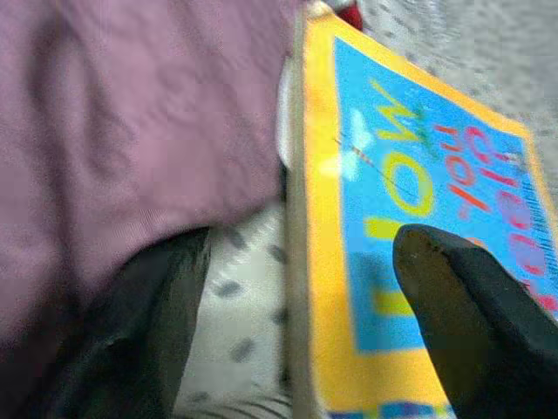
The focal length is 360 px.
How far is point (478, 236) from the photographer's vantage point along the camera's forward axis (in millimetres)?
163

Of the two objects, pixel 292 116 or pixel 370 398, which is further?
pixel 292 116

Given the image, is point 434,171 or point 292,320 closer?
point 292,320

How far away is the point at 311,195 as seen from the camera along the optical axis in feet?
0.40

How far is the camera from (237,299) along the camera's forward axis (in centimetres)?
11.1

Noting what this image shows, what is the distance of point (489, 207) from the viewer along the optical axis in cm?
17.8

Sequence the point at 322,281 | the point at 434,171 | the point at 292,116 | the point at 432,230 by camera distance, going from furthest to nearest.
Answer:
the point at 434,171
the point at 292,116
the point at 322,281
the point at 432,230

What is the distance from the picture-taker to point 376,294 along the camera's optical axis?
0.12 meters

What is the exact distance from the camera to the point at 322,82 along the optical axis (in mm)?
143

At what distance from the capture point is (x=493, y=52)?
264mm

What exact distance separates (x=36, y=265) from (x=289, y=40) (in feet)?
0.39

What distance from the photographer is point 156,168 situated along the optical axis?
76 millimetres

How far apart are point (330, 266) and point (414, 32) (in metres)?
0.18

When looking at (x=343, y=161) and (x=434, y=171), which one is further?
(x=434, y=171)

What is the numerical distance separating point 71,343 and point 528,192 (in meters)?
0.23

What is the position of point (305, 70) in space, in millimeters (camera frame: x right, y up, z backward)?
(10, 55, -140)

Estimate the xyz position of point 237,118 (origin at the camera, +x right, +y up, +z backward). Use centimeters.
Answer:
(-1.2, 2.6, -10.2)

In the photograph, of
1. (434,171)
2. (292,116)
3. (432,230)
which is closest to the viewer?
(432,230)

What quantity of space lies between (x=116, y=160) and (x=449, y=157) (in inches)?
6.15

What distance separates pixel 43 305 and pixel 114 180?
0.085 feet

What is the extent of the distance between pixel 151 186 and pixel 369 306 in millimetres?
78

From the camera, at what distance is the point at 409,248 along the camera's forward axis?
0.10 meters

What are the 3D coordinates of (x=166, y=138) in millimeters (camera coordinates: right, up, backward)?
(-25, 16, -79)
